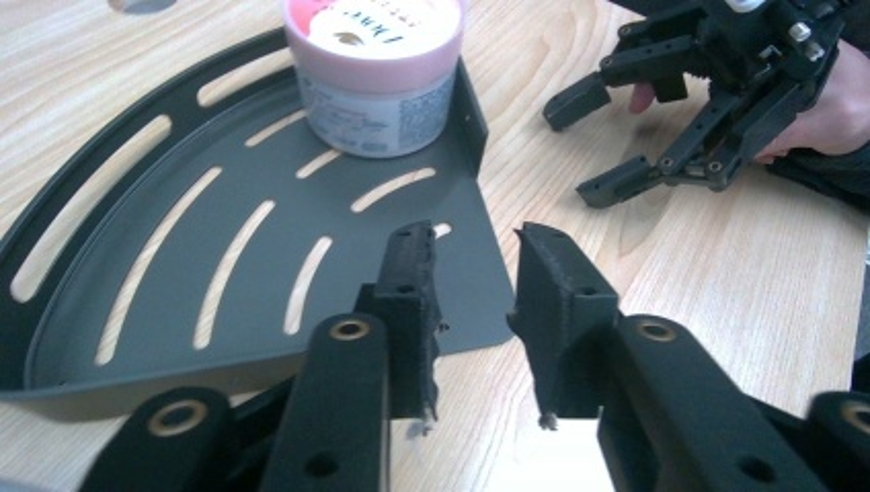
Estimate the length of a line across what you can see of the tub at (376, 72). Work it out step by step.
True size ≈ 8.4 cm
Edges: (298, 78), (454, 78)
Size in the image = 454 - 298 = 156 px
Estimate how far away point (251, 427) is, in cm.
6.6
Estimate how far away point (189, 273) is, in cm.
22.0
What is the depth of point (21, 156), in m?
0.249
